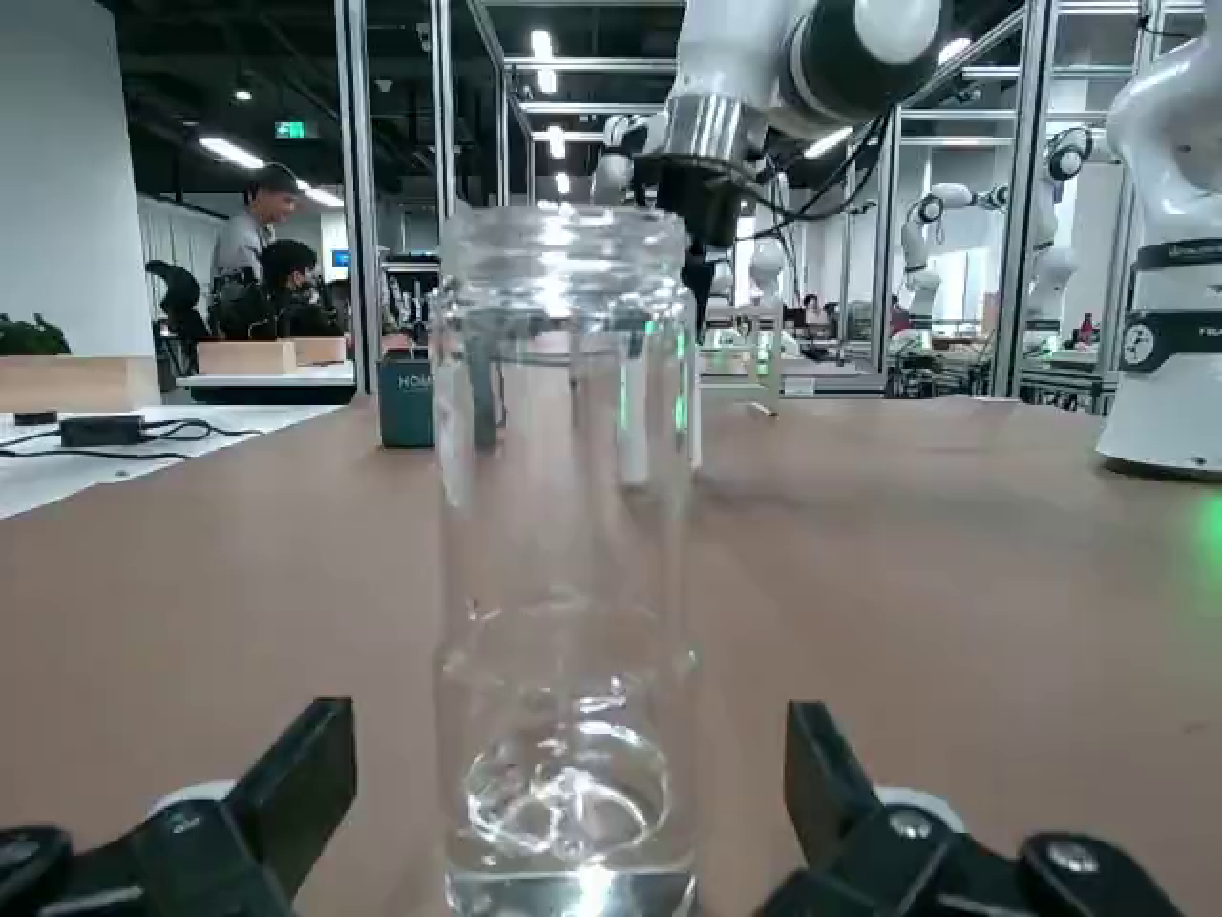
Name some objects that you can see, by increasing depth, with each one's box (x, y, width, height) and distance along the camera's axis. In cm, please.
- clear glass jar: [433, 208, 262, 709], 12.5 cm
- dark green box: [378, 348, 55, 99], 83.2 cm
- black power adapter: [59, 415, 90, 34], 93.1 cm
- wooden box: [0, 355, 160, 58], 128.9 cm
- wooden box: [199, 340, 99, 36], 224.0 cm

